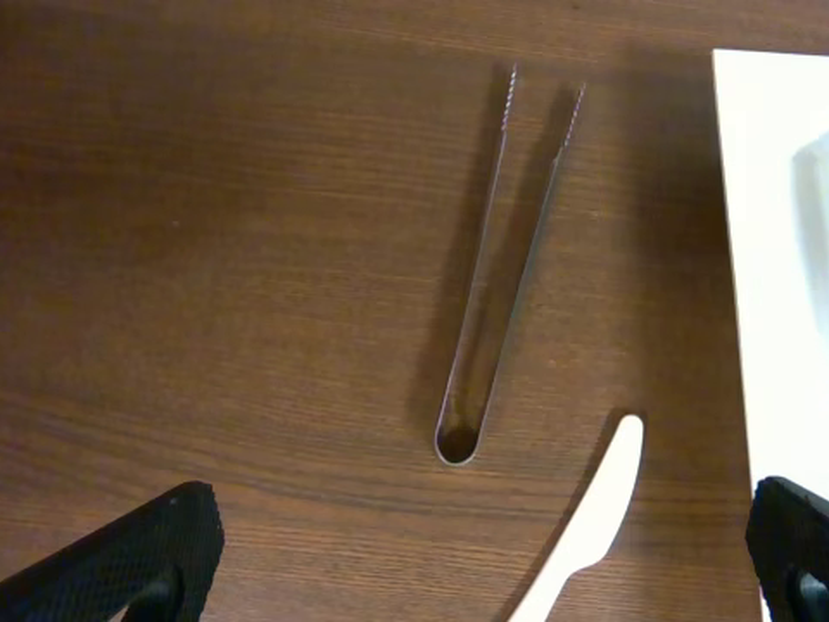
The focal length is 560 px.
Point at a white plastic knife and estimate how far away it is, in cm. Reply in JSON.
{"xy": [591, 526], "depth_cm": 27.5}
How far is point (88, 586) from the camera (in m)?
0.065
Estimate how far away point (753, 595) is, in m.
0.271
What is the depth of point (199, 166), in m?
0.320
